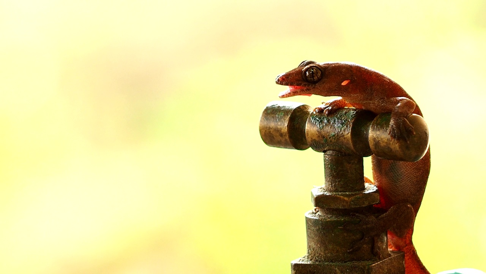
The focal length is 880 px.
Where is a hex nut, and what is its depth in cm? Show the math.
Pixel: (345, 198)
Endpoints: (312, 199), (379, 196)
Size in pixels = √((379 − 312)² + (199 − 196)²) = 67 px
Physical size ≈ 2.0 cm
Distance = focal length × physical size / size in pixels = 880 × 2.0 / 67 = 26.3 cm
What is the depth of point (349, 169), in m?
0.265
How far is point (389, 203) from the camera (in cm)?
27.4
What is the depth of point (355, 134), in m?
0.256
